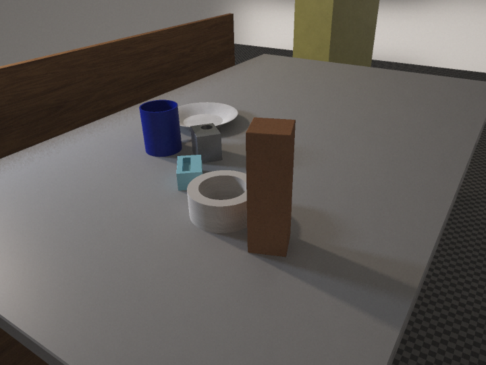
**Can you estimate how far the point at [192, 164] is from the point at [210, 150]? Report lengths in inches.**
3.2

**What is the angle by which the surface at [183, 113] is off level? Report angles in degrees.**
28

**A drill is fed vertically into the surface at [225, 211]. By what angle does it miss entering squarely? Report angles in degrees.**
90

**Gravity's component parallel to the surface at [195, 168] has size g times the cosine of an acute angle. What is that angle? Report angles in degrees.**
90

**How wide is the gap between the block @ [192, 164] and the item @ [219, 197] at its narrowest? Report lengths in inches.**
1.2

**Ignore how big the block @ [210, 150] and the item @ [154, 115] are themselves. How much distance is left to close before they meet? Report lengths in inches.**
1.0

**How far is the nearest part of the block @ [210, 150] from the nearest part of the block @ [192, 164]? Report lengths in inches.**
1.1

